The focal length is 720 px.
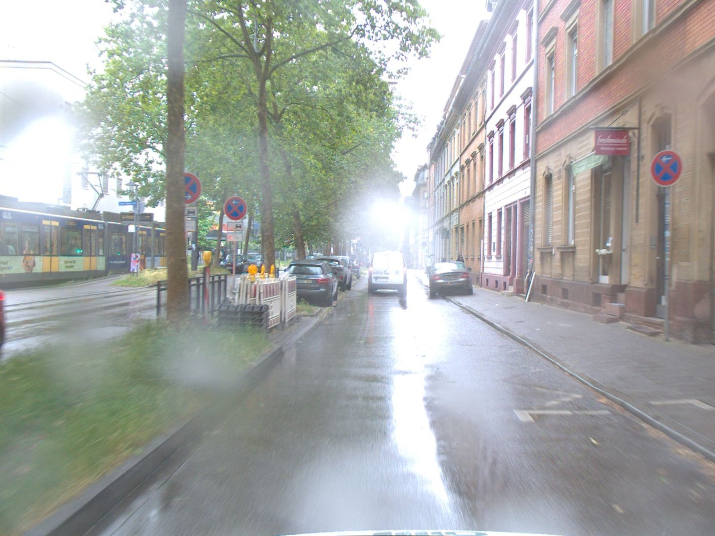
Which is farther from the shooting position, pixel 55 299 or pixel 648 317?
pixel 55 299

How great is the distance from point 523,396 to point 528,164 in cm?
1833

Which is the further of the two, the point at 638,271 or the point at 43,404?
the point at 638,271

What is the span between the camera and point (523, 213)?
26844 mm

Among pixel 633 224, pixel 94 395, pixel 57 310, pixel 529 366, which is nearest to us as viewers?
pixel 94 395

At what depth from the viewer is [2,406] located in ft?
18.7

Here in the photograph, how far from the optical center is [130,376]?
285 inches

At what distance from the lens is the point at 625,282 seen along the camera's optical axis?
15864mm

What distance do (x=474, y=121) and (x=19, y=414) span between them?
37.7 m

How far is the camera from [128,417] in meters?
6.28

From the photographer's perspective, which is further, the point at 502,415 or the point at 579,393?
the point at 579,393

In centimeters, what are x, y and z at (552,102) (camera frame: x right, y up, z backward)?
(623, 504, -2274)

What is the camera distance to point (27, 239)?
2965cm

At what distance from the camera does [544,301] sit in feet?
72.0

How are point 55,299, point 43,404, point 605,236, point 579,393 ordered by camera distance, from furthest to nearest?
1. point 55,299
2. point 605,236
3. point 579,393
4. point 43,404

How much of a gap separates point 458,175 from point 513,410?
4321 cm

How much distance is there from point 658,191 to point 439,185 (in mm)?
53390

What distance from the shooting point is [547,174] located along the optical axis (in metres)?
22.7

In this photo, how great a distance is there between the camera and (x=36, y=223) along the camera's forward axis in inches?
1199

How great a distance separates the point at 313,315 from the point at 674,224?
1023 cm

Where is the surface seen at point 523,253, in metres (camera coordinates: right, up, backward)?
(6.25, 0.53, -26.84)

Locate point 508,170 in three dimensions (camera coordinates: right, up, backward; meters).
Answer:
(6.17, 3.79, -29.13)

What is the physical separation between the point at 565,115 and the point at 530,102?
5390 mm
